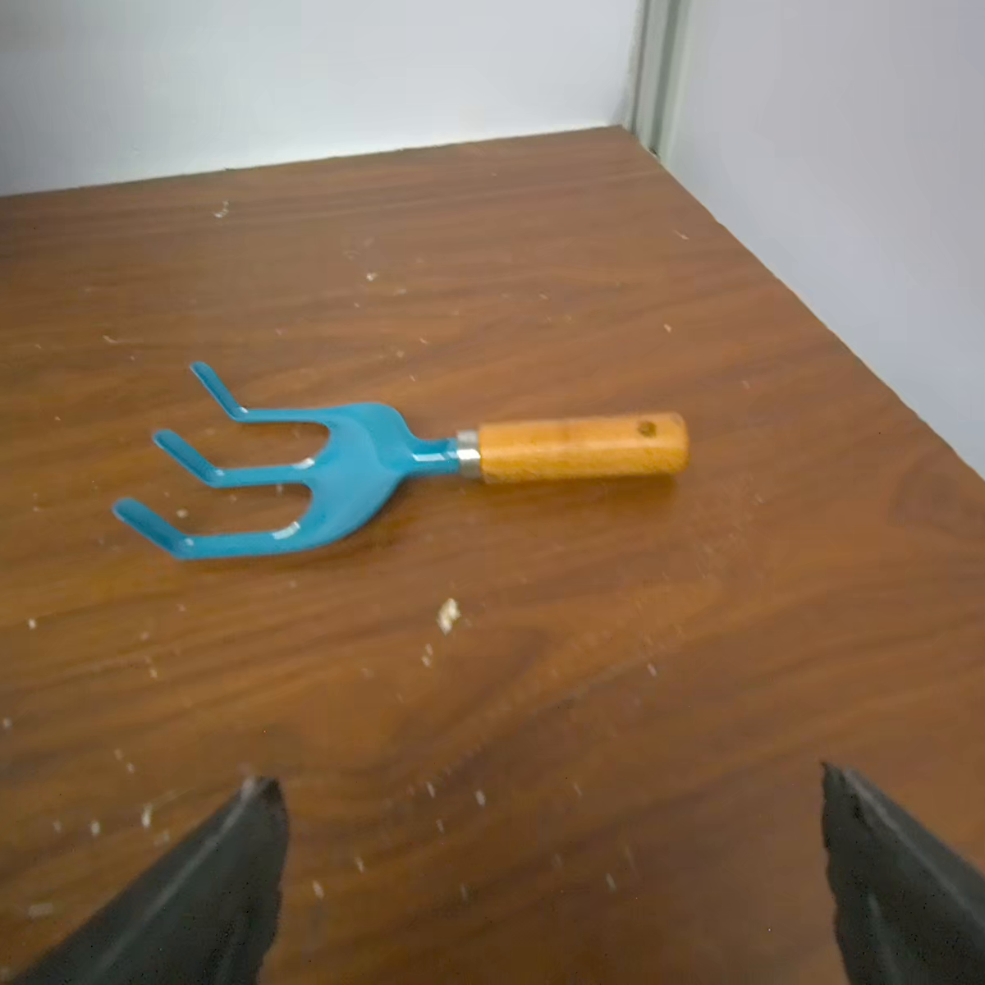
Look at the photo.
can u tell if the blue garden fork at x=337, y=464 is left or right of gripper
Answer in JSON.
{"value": "left"}
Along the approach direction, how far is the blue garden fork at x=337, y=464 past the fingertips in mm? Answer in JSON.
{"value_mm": 135}
